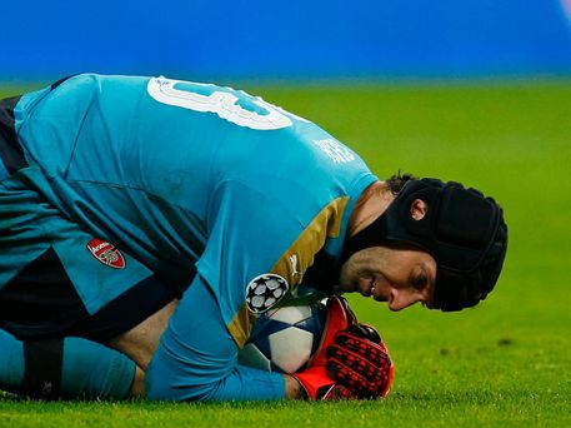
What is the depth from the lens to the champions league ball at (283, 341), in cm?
1164.8
